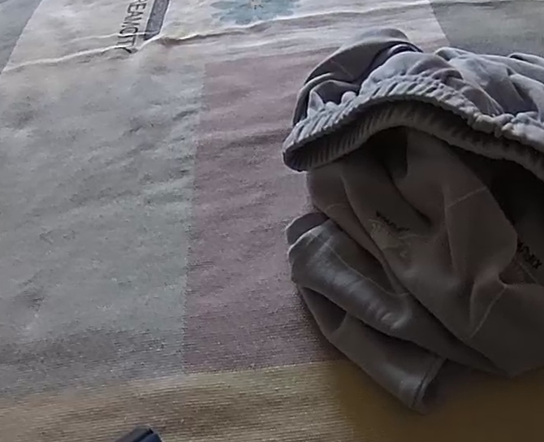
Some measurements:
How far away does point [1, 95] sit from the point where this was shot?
about 43.1 centimeters

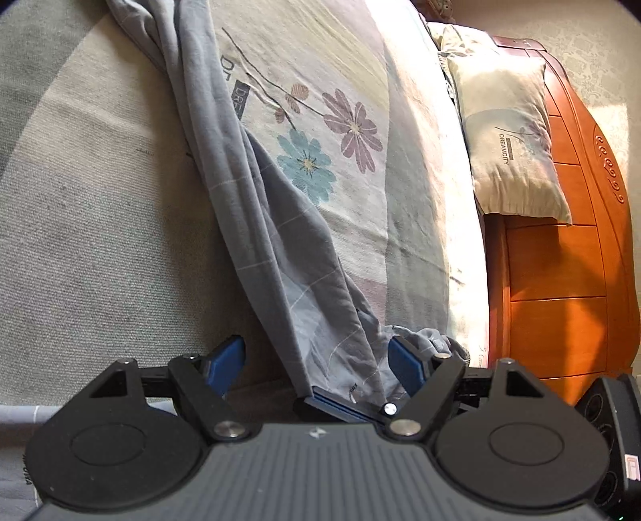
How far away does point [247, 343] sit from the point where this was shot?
about 18.3 centimeters

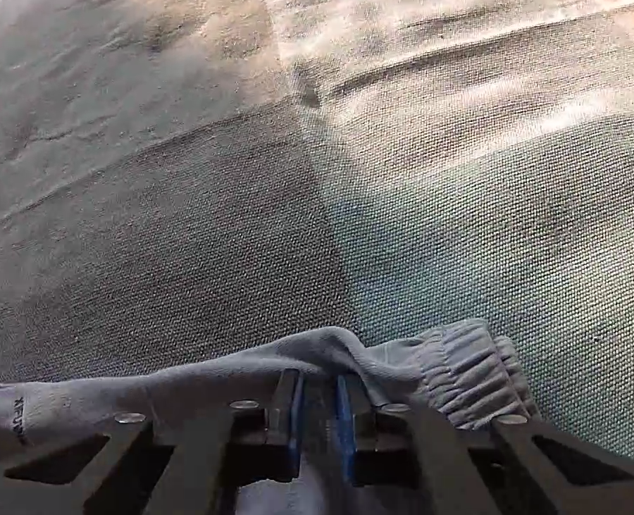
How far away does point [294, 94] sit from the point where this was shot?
about 23.3 centimeters

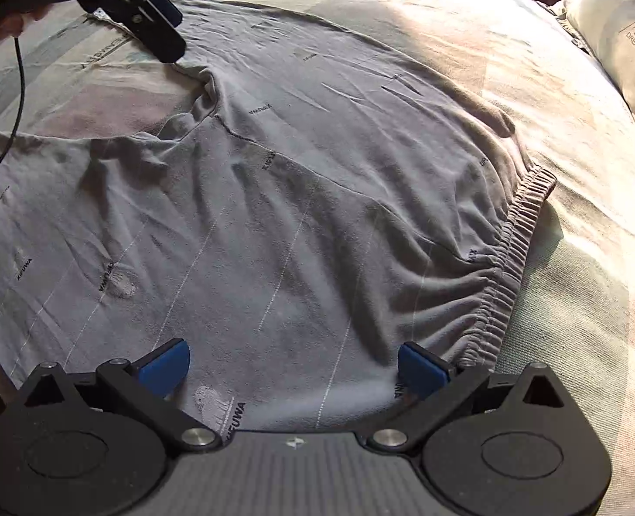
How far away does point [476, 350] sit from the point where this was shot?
about 14.5 centimeters

